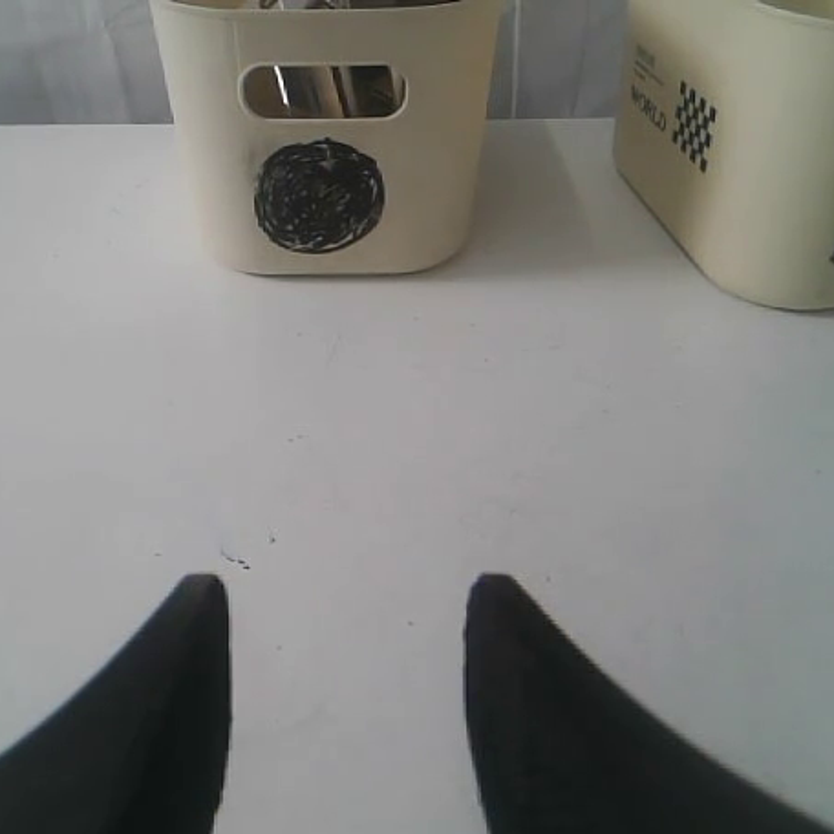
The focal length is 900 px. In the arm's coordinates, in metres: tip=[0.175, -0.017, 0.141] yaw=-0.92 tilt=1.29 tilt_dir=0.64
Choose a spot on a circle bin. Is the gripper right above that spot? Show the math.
Circle bin: at (348, 192)
Going straight down, the gripper lands: below the picture
Offset right in the picture ~ 0.006 m
Offset up in the picture ~ 0.355 m
Picture right, in the arm's axes = (cos(yaw), sin(yaw)) = (cos(-0.92), sin(-0.92)) = (0.606, -0.796)
Picture up, in the arm's axes = (-sin(yaw), cos(yaw)) = (0.796, 0.606)
Move = offset right * picture right + offset up * picture up = 0.006 * (0.606, -0.796) + 0.355 * (0.796, 0.606) = (0.286, 0.210) m
New position = tip + move = (0.175, -0.017) + (0.286, 0.210) = (0.461, 0.193) m
Distance to move = sqrt(0.286**2 + 0.210**2) = 0.355 m
Lined up (within 0.02 m)? 0.355 >= 0.02, so no
